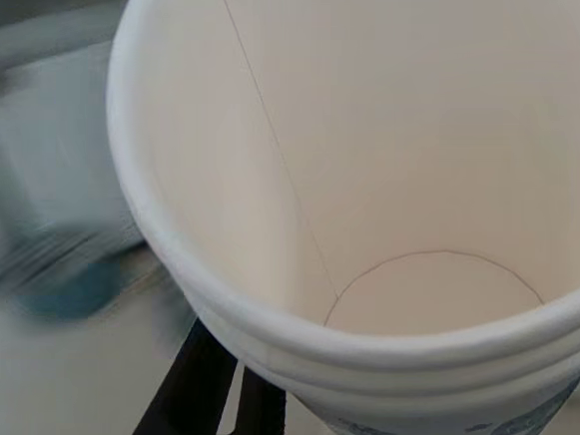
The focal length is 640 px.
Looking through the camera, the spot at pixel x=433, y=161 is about 0.136 metres away.
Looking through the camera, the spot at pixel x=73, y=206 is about 0.747 metres away.
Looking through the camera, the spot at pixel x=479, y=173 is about 0.134 metres away.
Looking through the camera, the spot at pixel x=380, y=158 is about 0.139 metres away.
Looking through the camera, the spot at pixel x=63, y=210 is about 0.753 metres away.
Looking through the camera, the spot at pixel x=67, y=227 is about 0.764 metres away.
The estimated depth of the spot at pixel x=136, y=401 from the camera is 0.584 metres.
